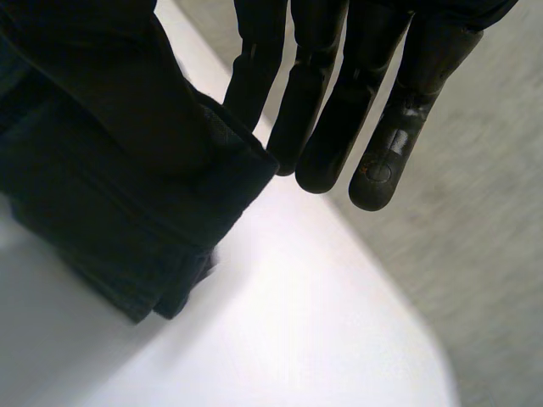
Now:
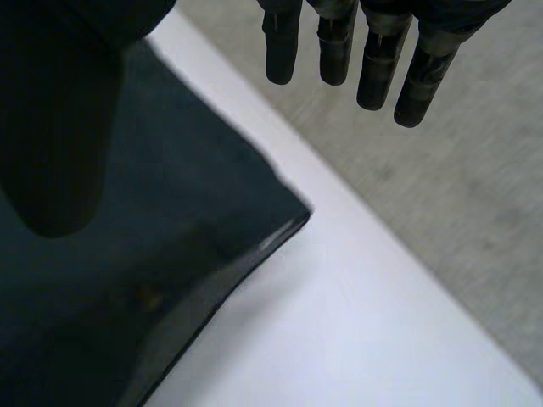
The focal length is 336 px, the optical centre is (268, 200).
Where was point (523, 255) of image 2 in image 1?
[440, 227]
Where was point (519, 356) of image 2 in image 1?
[425, 315]
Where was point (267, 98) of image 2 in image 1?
[215, 49]
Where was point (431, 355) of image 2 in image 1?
[361, 313]
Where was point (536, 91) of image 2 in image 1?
[471, 78]
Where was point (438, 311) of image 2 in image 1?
[366, 275]
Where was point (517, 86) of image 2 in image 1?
[456, 71]
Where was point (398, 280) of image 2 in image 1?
[335, 244]
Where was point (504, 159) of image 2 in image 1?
[437, 139]
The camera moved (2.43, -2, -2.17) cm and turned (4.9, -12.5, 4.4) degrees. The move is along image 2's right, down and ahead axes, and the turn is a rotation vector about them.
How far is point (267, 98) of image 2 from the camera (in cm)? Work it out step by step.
Same point in image 1: (215, 49)
Lens distortion: small
Corrected for the turn = (215, 49) rotated by (-4.9, 12.5, -4.4) degrees = (279, 86)
Shift in x = 279 - 267 = 12 px
Pixels from centre = 279 - 268 = 11 px
Depth = (focal length · move right - pixels from centre · move ahead) / shift = (336 · 2.43 - 11 · (-2.17)) / 12 = (816.48 - (-23.87)) / 12 = 840.35 / 12 = 70.0 cm
